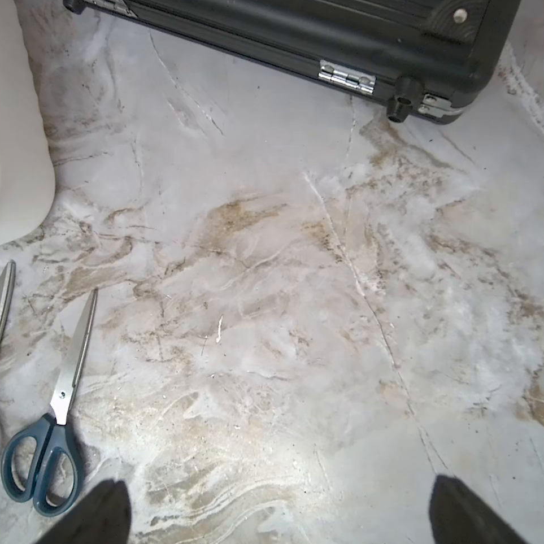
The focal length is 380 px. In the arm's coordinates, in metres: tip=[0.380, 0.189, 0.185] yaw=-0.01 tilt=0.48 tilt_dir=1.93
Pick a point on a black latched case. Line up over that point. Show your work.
Black latched case: at (389, 21)
Spot straight below the gripper: (329, 356)
Error right in the picture ≈ 0.031 m
Error up in the picture ≈ 0.167 m
Picture right, in the arm's axes = (cos(yaw), sin(yaw)) = (cos(-0.01), sin(-0.01)) = (1.000, -0.010)
Picture up, in the arm's axes = (-sin(yaw), cos(yaw)) = (0.010, 1.000)
Move = error right × picture right + error up × picture up = 0.031 × (1.000, -0.010) + 0.167 × (0.010, 1.000) = (0.033, 0.167) m
Goal = tip + move = (0.380, 0.189) + (0.033, 0.167) = (0.413, 0.356) m
Length of the move = √(0.033² + 0.167²) = 0.170 m
Lined up before the move (within 0.02 m)? 0.170 ≥ 0.02, so no
